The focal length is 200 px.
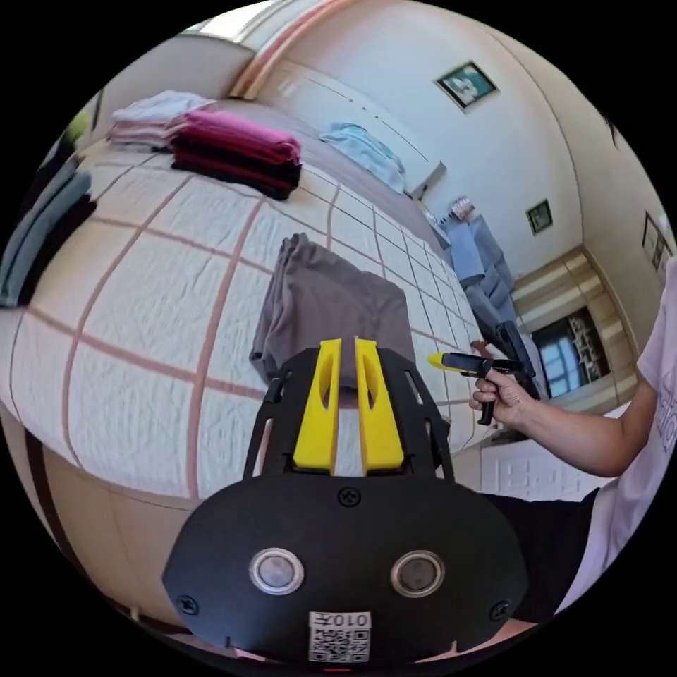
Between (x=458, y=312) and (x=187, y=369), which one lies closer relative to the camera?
(x=187, y=369)

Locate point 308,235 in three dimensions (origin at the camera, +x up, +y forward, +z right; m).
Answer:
(0.250, 0.406, -0.073)

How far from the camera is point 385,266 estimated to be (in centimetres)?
55.9

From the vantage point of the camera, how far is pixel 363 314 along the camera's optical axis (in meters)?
0.379

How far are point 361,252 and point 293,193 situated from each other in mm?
260

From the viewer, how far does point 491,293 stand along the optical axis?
7.955 feet

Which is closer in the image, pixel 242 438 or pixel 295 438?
pixel 295 438

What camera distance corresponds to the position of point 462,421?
1.691 feet

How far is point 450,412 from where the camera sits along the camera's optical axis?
1.586 feet

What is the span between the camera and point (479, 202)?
1.654m

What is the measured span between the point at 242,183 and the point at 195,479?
0.566 m

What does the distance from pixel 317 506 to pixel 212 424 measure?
20.7 cm

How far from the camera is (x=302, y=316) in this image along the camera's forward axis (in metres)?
0.295

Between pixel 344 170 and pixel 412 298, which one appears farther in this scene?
pixel 344 170

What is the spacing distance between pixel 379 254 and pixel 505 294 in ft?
10.675

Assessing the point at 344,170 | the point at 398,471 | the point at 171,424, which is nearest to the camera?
the point at 398,471

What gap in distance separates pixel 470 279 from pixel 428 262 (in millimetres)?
1247

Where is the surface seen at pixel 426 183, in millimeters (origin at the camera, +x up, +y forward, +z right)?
(1706, 1551, 905)

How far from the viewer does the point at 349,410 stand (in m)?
0.302

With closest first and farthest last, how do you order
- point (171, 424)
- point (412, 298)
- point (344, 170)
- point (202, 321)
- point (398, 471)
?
1. point (398, 471)
2. point (171, 424)
3. point (202, 321)
4. point (412, 298)
5. point (344, 170)

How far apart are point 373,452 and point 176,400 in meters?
0.224

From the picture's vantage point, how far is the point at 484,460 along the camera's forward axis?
63.82 inches

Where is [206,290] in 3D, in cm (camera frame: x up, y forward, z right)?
(7.7, 23.3, -18.7)
